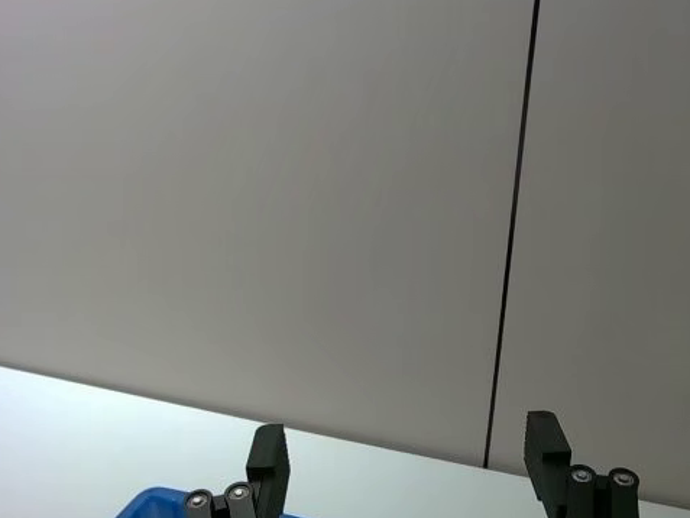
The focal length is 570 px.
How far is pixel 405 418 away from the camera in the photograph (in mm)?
574

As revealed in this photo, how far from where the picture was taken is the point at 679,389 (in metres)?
0.46

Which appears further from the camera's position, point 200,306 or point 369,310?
point 200,306

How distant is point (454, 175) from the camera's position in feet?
1.57

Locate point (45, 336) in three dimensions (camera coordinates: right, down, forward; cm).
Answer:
(-36.2, 9.5, 71.2)

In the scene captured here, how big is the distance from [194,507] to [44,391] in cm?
62.1

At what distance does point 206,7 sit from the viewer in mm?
512

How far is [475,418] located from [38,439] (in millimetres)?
451

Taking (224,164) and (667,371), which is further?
(224,164)

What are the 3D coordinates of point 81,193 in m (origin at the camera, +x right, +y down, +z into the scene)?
(-0.275, -0.068, 0.622)

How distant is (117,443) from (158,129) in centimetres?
32.1

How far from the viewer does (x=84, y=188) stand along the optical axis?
0.62 meters

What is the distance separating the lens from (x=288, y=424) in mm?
629

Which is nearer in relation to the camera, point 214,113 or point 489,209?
point 489,209

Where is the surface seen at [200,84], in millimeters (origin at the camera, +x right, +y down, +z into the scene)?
(-130, -158, 537)

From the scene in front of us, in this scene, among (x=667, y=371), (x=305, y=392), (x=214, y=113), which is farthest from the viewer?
(x=305, y=392)

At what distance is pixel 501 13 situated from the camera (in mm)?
430

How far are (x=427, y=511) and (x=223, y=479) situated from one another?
0.648 feet

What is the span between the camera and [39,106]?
1.984ft

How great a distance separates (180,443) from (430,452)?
26.1 centimetres

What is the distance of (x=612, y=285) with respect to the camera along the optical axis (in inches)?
18.03

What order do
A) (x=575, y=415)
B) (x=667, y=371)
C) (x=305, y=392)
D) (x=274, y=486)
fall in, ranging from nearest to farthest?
(x=274, y=486) → (x=667, y=371) → (x=575, y=415) → (x=305, y=392)

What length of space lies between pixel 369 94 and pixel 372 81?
11 mm
